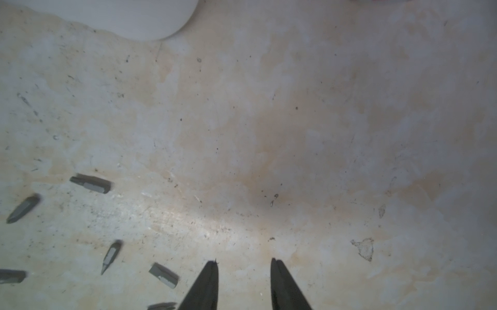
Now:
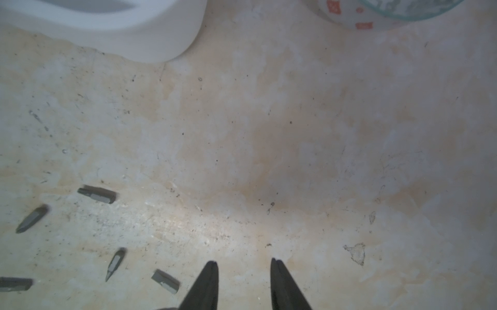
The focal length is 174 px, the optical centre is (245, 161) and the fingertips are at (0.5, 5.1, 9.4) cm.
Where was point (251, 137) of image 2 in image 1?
[254, 124]
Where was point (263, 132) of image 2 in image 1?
[267, 118]
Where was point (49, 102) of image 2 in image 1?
[38, 84]
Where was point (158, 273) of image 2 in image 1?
[156, 267]
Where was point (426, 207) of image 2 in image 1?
[440, 200]
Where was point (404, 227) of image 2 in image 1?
[415, 222]
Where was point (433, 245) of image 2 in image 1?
[446, 241]
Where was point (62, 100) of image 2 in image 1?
[51, 82]
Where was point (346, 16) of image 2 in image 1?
out of view
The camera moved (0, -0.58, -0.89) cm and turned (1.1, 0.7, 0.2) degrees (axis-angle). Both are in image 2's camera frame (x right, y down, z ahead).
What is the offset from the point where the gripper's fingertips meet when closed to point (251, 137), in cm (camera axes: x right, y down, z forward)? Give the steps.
Match in image 1: (254, 124)
Lens distortion: small, but non-square pixels can throw off triangulation
Depth by eye ≈ 14.5 cm
Right of the camera = (x - centre x) · depth / focal length = (251 - 245) · 14.5 / 174 = 0.5 cm
Down from the camera = (y - centre y) · depth / focal length = (137 - 161) · 14.5 / 174 = -2.0 cm
From the fingertips = (right, down, depth) - fingertips = (0.5, -2.0, 14.5) - (0.5, 5.1, 9.4) = (0.0, -7.1, 5.1) cm
Between the fingers? no
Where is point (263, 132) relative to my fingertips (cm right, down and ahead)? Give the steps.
Match in image 1: (267, 118)
Lens distortion: small
Without the rotation = (267, 118) rotated by (-1.1, -0.7, -0.2) degrees = (265, 122)
Parallax in y = 122 - 132 = -10 px
Pixels from centre = 122 - 161 = -39 px
Depth = (focal length · move down - pixels from centre · move ahead) / parallax = (174 · (-0.58) - (-39) · (-0.89)) / (-10) = (-100.92 - 34.71) / (-10) = -135.63 / (-10) = 13.6 cm
Right of the camera ≈ 1.4 cm
Down from the camera ≈ -2.1 cm
From the fingertips = (right, down, depth) - fingertips = (1.4, -2.1, 13.6) - (0.5, 5.1, 9.4) = (0.9, -7.2, 4.2) cm
Between the fingers? no
